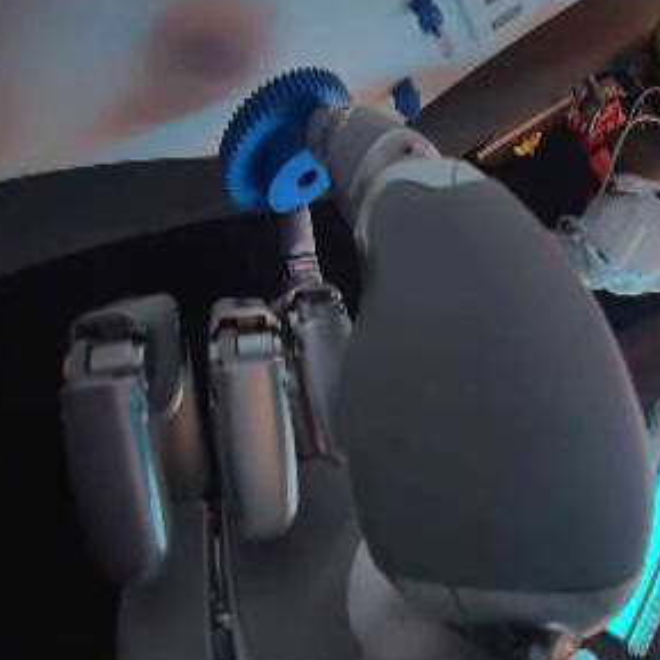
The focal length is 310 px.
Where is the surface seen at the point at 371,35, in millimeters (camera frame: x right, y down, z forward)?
(19, -131, 138)

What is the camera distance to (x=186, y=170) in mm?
197

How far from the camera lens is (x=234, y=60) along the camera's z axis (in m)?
0.119

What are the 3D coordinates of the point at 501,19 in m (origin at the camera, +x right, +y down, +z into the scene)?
(0.112, -0.167, 0.141)

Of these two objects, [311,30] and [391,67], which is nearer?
[311,30]

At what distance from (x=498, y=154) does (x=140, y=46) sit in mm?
1880

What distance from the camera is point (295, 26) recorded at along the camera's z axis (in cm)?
11.3

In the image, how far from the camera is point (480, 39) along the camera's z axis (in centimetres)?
16.3

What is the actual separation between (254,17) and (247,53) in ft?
0.066

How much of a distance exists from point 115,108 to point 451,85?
0.272 metres

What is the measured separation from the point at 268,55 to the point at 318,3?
0.033m

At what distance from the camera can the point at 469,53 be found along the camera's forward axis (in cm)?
19.0

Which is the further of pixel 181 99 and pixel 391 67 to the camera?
pixel 391 67

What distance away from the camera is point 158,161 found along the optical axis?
172 mm

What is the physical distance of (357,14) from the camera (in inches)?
4.70

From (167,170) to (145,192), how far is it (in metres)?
0.027

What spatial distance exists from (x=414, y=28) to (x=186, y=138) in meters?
0.147

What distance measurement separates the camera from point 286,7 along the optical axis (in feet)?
0.332

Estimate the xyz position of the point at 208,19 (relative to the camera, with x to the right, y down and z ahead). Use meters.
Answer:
(-0.052, -0.093, 0.090)

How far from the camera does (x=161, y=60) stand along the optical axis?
97 mm
